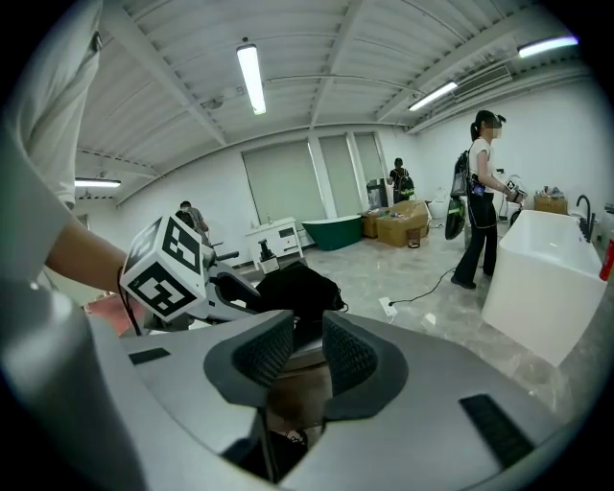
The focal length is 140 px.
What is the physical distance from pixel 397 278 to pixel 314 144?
320.7 cm

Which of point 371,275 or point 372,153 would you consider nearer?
point 371,275

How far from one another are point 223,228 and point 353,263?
2848mm

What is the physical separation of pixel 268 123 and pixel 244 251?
9.480 ft

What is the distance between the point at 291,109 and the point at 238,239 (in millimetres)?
2951

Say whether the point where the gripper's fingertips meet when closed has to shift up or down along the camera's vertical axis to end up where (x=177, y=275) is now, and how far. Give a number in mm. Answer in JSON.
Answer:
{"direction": "up", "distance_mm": 22}

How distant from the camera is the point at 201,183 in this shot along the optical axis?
2.81 metres

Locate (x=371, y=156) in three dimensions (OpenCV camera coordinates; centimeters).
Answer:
(167.7, -218.0, 336.4)

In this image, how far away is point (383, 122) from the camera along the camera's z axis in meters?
2.88

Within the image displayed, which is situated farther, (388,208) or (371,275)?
(388,208)

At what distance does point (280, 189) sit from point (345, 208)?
1637 mm

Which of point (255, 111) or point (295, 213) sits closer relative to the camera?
point (255, 111)

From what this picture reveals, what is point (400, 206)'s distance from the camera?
241.0 cm

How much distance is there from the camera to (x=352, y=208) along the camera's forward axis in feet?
11.59

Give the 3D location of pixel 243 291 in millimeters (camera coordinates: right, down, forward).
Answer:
(-117, 93, 241)

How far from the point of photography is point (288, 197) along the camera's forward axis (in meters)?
3.27

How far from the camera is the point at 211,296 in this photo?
156mm

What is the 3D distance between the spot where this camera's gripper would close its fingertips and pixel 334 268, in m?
2.10

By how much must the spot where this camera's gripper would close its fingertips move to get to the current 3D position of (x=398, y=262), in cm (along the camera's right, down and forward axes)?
(122.2, 25.7, 165.5)

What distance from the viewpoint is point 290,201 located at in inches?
129.57

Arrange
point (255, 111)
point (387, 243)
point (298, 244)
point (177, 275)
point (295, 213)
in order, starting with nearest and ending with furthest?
point (177, 275), point (255, 111), point (387, 243), point (298, 244), point (295, 213)

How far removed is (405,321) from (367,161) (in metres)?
3.72

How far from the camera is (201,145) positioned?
95.29 inches

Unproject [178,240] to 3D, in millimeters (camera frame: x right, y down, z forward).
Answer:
(-130, 1, 118)

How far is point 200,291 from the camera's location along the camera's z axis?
0.11 metres

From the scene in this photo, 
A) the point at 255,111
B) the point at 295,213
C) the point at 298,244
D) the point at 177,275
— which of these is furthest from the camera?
the point at 295,213

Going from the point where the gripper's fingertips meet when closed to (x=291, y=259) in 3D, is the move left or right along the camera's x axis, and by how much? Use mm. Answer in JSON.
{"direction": "left", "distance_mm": 341}
